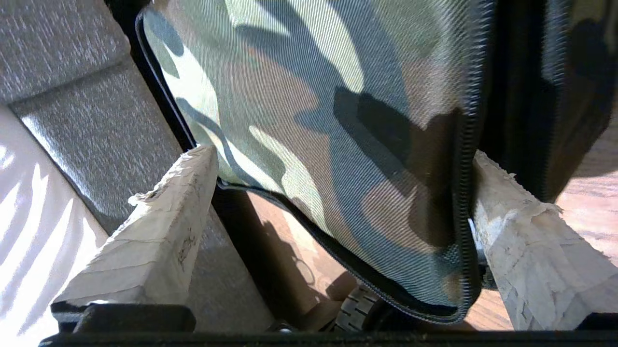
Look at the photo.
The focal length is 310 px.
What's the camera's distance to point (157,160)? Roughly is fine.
26 inches

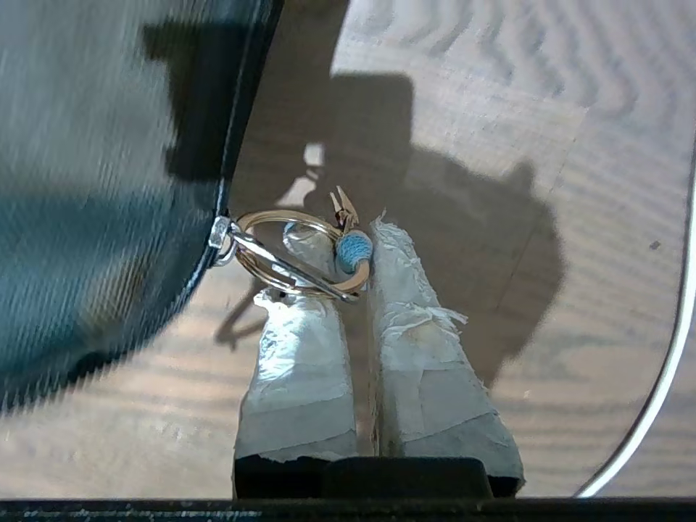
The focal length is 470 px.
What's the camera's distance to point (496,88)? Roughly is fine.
11 inches

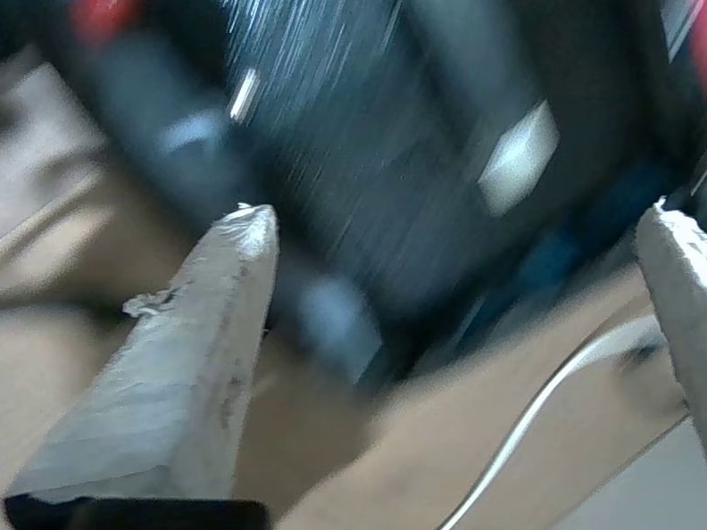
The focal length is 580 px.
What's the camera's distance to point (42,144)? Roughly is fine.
13 inches

